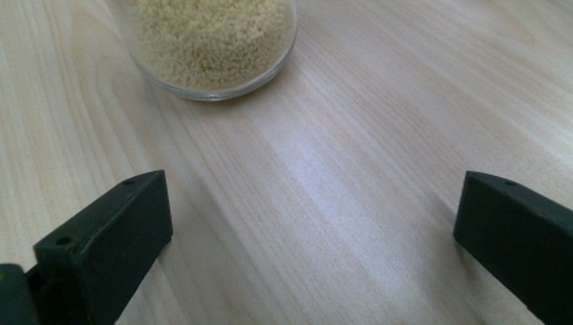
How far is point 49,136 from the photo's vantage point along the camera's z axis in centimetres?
14.9

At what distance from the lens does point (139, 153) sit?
0.473ft

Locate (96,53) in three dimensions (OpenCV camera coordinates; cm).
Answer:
(-11.4, -6.6, 17.6)

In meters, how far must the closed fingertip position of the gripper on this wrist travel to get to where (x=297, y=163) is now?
0.031

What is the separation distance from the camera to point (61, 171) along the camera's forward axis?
0.140 m

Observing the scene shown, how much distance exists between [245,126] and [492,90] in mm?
138

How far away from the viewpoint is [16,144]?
0.147 m

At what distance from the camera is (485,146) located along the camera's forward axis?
0.476 feet

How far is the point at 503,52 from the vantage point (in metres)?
0.175

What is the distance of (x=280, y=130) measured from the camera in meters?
0.150

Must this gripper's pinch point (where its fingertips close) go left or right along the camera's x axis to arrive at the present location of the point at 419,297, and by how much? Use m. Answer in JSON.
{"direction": "right", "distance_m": 0.044}

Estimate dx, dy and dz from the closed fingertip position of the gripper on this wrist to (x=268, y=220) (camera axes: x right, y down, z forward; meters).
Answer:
(-0.016, 0.017, 0.016)

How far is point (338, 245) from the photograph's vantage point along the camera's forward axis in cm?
12.3

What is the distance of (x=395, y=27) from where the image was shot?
185 millimetres

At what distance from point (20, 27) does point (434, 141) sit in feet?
0.837

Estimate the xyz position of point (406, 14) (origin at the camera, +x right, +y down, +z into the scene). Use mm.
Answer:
(79, -98, 191)

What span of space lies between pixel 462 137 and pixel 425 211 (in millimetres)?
48

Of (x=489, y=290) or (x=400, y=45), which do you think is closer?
(x=489, y=290)

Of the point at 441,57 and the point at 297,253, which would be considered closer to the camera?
the point at 297,253

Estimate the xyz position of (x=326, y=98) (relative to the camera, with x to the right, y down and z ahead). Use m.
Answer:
(0.022, -0.035, 0.159)

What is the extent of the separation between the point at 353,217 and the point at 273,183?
0.128 feet

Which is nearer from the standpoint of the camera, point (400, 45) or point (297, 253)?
point (297, 253)

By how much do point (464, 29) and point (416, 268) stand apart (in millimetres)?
156

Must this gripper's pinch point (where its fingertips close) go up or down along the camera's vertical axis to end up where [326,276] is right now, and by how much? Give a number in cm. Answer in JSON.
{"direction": "down", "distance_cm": 3.7}

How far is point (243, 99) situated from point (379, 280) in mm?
110
